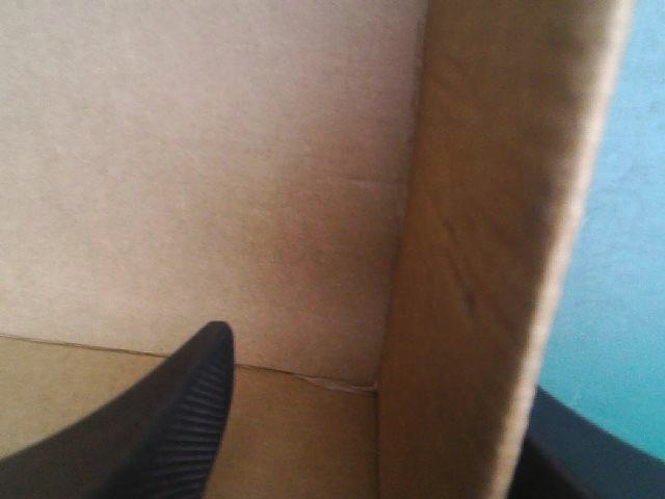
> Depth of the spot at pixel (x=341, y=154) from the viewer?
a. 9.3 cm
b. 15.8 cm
b.
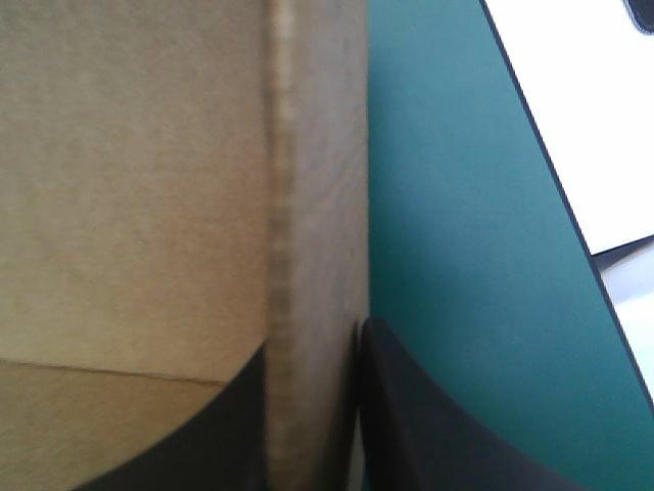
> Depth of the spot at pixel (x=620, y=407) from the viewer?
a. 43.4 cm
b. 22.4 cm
b.
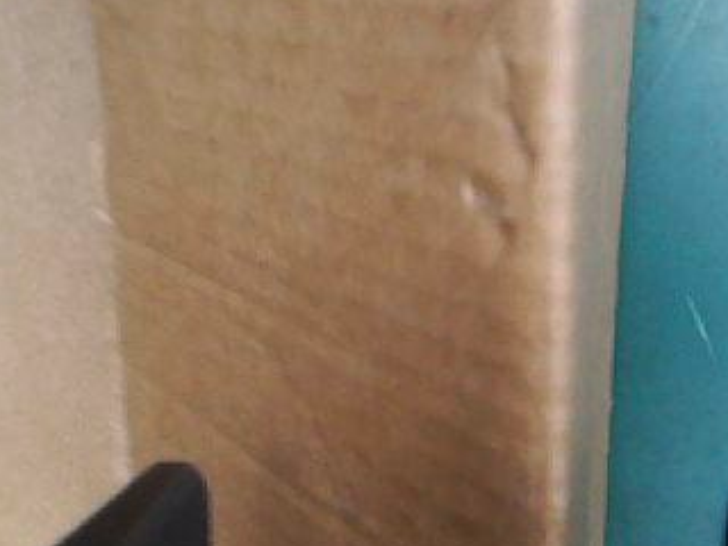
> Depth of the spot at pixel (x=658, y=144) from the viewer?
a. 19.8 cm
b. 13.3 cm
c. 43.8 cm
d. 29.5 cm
a.
